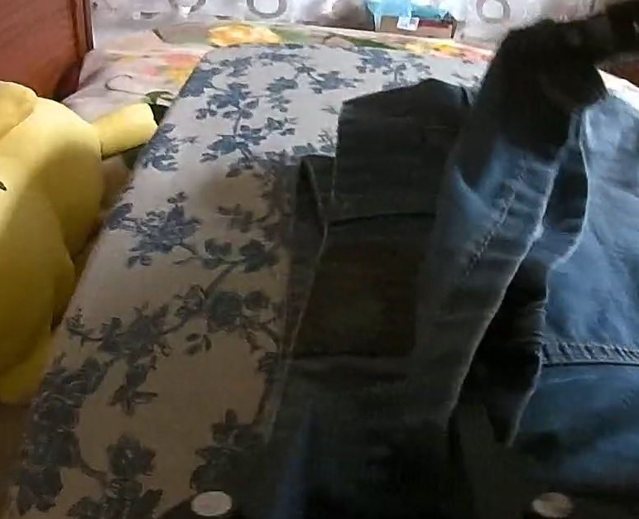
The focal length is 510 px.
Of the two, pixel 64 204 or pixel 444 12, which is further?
pixel 444 12

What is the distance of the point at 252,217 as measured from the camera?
26.1 centimetres

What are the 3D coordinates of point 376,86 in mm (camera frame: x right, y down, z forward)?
(44, -144, 406)

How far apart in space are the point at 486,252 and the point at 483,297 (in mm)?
14

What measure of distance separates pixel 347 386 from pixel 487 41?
2.22 metres

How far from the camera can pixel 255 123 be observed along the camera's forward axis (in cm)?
34.0

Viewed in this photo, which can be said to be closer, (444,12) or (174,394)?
(174,394)

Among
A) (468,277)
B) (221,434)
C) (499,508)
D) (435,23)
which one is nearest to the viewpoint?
(499,508)

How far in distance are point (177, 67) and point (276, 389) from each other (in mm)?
912

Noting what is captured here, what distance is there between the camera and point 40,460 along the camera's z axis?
152 millimetres

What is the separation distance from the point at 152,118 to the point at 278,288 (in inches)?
21.19

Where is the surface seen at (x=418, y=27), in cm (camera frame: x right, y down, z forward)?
(35.9, -90.1, 180.8)

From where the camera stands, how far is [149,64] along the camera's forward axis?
3.058 feet

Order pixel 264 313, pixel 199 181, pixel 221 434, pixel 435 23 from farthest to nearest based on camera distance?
pixel 435 23 > pixel 199 181 > pixel 264 313 > pixel 221 434

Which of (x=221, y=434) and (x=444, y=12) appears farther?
(x=444, y=12)

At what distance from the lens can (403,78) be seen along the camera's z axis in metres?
0.43

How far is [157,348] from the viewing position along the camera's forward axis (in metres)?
0.19

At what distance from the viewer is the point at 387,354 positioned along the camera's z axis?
173mm

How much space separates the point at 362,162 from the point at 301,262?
6.3 centimetres

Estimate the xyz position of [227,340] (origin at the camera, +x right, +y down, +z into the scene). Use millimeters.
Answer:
(-37, 32, 201)

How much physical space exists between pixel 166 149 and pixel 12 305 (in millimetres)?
211

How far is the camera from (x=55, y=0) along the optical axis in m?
0.88

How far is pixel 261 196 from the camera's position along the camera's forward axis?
0.28 metres
